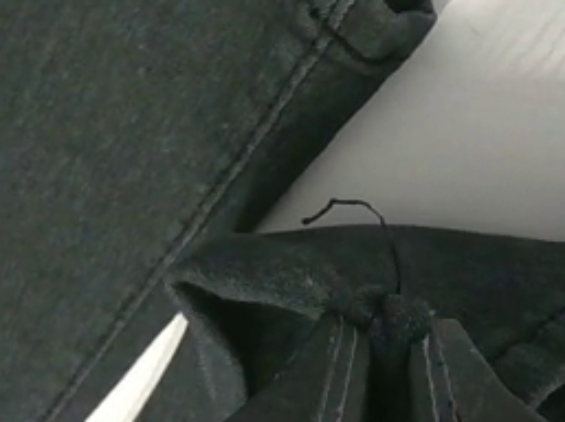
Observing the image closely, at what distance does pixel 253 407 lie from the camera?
99mm

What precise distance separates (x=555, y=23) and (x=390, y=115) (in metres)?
0.047

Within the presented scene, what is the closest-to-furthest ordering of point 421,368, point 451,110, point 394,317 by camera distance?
point 421,368
point 394,317
point 451,110

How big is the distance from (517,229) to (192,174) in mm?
90

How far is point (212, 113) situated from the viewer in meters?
0.229

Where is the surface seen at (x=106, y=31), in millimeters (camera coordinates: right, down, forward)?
(-44, -45, 226)

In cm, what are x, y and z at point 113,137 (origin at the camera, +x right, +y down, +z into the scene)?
(-4.5, -2.0, 24.0)

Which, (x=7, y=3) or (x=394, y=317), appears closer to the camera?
(x=394, y=317)

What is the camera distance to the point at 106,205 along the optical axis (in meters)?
0.253

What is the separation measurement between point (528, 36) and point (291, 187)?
7.6 cm

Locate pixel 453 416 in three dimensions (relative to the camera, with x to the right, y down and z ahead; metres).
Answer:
(0.019, 0.023, 0.094)

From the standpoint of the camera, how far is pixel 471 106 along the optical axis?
216mm

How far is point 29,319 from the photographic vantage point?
0.926ft

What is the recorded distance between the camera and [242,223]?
24.5 centimetres

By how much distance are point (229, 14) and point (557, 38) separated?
0.080 metres

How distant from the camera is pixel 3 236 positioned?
0.875 feet

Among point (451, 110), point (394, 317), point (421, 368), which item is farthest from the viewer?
point (451, 110)

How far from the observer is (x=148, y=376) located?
0.933 ft

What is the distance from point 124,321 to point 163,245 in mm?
34

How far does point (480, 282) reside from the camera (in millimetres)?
215

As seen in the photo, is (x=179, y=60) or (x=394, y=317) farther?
(x=179, y=60)

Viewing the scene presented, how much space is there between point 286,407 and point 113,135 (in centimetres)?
15.5
